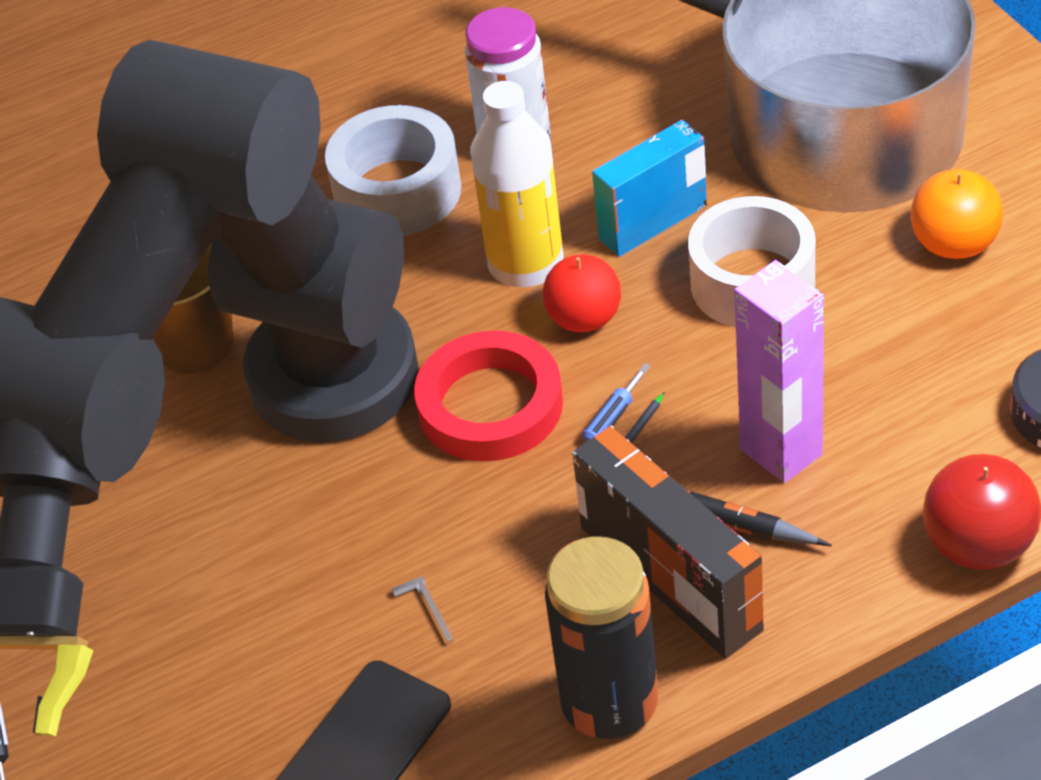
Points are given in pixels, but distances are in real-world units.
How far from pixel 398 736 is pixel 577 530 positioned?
8.39 inches

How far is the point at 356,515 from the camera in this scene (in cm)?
170.2

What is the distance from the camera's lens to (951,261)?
181.4 centimetres

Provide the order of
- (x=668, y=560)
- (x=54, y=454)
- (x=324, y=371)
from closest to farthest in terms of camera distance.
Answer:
(x=54, y=454) → (x=668, y=560) → (x=324, y=371)

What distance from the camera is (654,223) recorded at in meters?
1.85

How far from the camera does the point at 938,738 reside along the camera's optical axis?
120.4 centimetres

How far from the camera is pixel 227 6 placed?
2110 mm

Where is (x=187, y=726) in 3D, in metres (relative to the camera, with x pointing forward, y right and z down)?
(1.592, -0.230, 0.233)

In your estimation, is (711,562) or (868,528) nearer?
(711,562)

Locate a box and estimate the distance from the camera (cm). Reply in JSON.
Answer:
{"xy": [671, 541], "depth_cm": 154.9}

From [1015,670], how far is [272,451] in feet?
2.30

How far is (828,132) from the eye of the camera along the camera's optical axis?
70.65 inches

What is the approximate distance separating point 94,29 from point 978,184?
83.0cm

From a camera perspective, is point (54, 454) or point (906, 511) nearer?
point (54, 454)

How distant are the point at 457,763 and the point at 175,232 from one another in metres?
0.40

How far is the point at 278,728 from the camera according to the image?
1584 millimetres

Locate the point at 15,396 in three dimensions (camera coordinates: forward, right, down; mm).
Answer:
(1472, -323, 4)

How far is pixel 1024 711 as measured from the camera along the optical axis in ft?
4.05
